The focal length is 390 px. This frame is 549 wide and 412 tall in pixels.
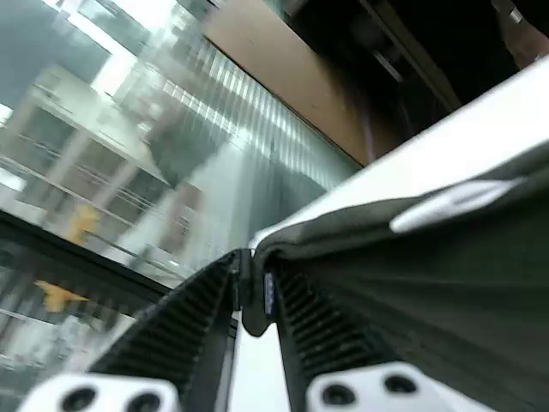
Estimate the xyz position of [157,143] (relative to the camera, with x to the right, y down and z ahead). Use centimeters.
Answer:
(-42.1, -22.4, 140.0)

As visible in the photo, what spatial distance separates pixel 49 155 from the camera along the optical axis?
3.684 feet

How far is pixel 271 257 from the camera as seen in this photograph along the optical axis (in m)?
0.134

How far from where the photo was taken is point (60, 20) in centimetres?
134.2

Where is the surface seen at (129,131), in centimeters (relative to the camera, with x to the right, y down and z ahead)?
(-50.0, -25.6, 134.1)

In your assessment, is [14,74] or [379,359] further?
[14,74]

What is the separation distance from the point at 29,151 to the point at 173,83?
653 mm

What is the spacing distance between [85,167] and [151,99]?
1.388ft

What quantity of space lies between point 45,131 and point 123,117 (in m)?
0.275

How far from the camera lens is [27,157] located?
3.538ft

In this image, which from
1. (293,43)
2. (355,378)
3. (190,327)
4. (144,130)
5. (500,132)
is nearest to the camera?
(355,378)

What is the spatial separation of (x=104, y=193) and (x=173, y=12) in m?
0.997

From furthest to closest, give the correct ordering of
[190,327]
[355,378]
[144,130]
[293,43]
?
[293,43] > [144,130] > [190,327] > [355,378]

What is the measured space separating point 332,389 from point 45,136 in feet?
4.208

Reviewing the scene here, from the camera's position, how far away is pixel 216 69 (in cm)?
176.8

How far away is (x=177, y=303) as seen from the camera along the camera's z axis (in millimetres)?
102

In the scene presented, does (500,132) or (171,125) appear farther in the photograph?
(171,125)

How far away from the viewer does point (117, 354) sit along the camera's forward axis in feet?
0.274

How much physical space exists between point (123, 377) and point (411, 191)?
1.834 feet

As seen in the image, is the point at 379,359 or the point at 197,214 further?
the point at 197,214

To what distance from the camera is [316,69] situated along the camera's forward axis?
88.57 inches

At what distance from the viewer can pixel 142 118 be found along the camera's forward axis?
1.405 m

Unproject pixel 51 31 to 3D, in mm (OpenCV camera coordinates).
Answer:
(-748, -585, 1299)
